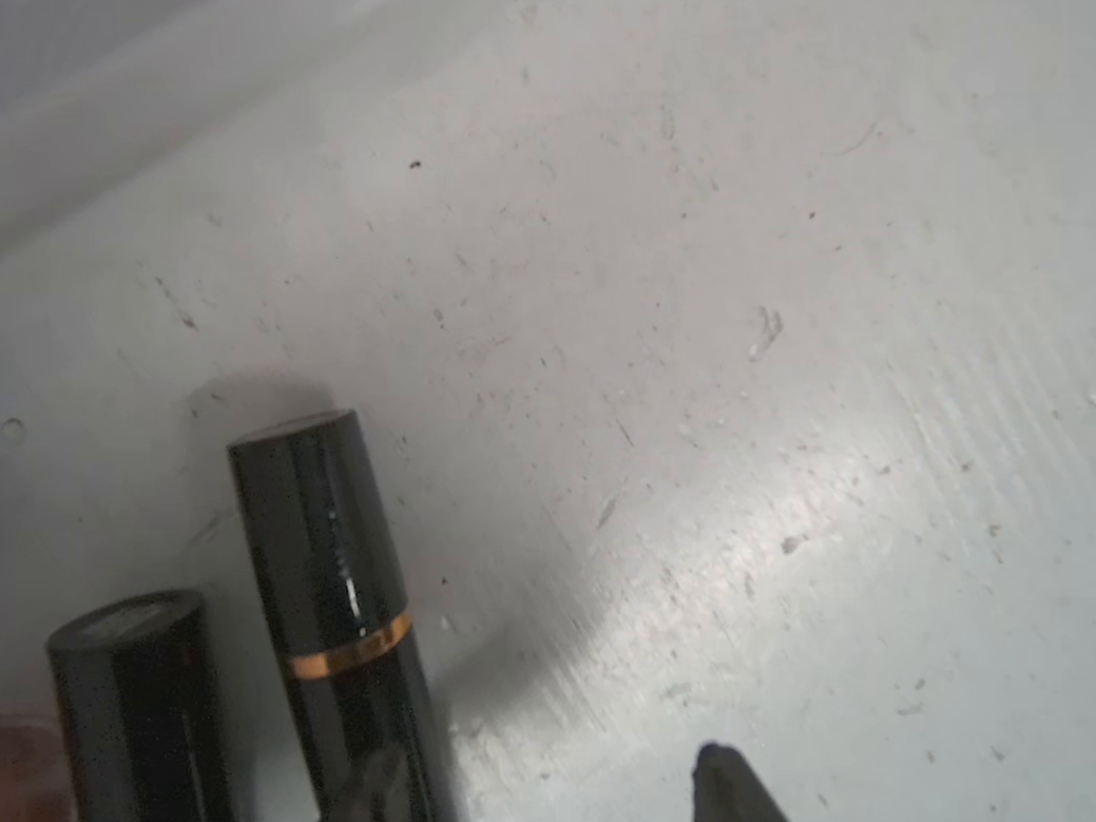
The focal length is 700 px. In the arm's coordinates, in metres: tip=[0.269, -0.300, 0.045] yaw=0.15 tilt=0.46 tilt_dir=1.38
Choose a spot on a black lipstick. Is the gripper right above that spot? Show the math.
Black lipstick: pixel (352, 649)
Where the gripper would land: (487, 665)
Offset right in the picture ≈ -0.023 m
Offset up in the picture ≈ 0.011 m
Picture right, in the arm's axes = (cos(yaw), sin(yaw)) = (cos(0.15), sin(0.15)) = (0.989, 0.149)
Picture up, in the arm's axes = (-sin(yaw), cos(yaw)) = (-0.149, 0.989)
Move = offset right · picture right + offset up · picture up = -0.023 · (0.989, 0.149) + 0.011 · (-0.149, 0.989) = (-0.024, 0.007) m
Target = tip + move = (0.269, -0.300) + (-0.024, 0.007) = (0.245, -0.293) m
Distance to move = √((-0.024)² + 0.007²) = 0.025 m
Lined up (within 0.02 m)? 0.025 ≥ 0.02, so no
